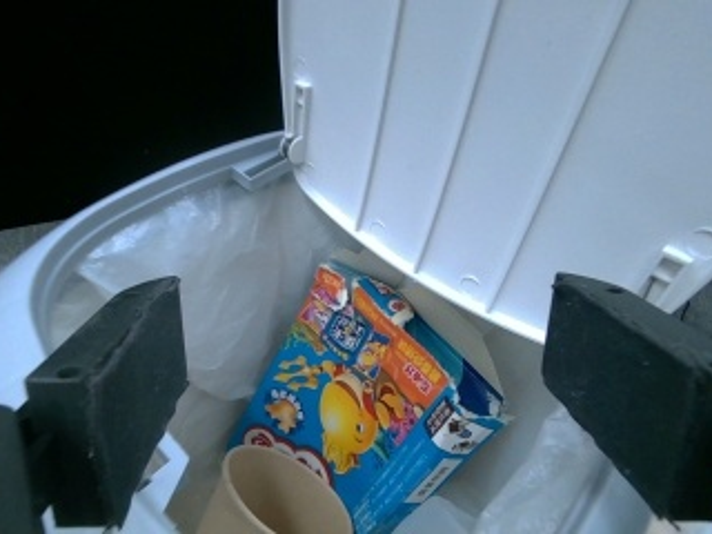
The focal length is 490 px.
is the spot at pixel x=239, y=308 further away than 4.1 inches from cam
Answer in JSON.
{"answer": true}

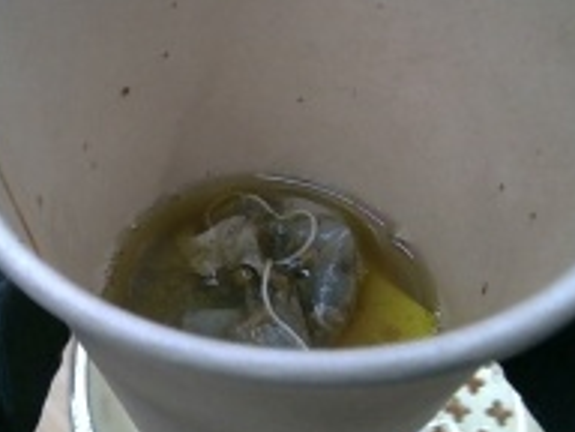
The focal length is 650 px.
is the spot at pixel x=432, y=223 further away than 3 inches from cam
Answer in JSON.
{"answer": true}

